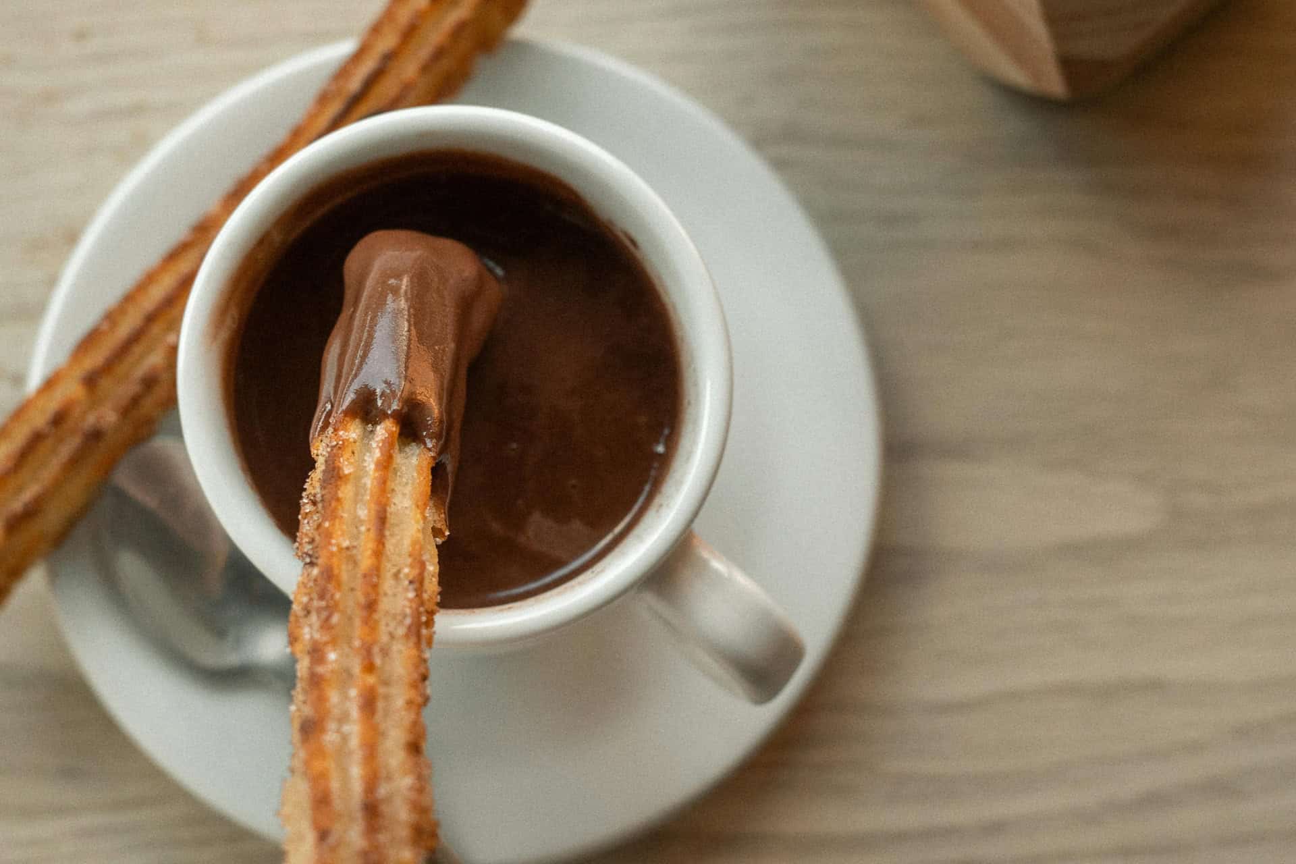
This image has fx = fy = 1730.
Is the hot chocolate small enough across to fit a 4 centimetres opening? no
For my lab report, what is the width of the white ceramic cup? 8.2 centimetres
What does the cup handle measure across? 1.5 centimetres
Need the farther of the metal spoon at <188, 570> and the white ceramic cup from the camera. the metal spoon
